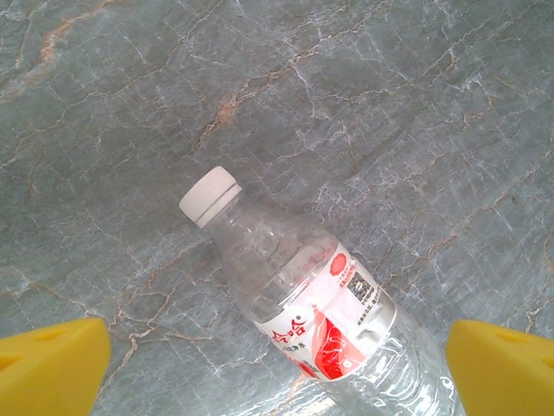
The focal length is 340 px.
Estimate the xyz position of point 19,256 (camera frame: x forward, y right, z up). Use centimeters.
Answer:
(18.9, -14.2, -2.6)

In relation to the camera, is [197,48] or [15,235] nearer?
[15,235]

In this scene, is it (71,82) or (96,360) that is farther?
(71,82)

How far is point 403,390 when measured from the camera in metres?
0.17

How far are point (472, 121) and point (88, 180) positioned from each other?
0.941 feet

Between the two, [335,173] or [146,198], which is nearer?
[146,198]

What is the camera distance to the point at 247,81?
9.19 inches

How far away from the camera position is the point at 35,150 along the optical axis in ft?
0.65

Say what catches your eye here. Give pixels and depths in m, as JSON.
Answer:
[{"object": "white cap", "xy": [209, 195], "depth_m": 0.171}, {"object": "red-and-white label", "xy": [333, 321], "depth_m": 0.163}]

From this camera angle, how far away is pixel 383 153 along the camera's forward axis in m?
0.25

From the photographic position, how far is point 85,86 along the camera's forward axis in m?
0.21

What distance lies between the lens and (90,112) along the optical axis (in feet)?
0.68

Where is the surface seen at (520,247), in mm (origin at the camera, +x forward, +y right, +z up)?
(270, 198, -31)

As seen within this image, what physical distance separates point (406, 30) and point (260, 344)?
0.26 metres

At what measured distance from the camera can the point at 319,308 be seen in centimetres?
16.1

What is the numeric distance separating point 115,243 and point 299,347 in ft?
0.40

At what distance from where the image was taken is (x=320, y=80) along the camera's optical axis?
0.810 feet

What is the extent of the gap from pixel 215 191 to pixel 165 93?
9.0cm
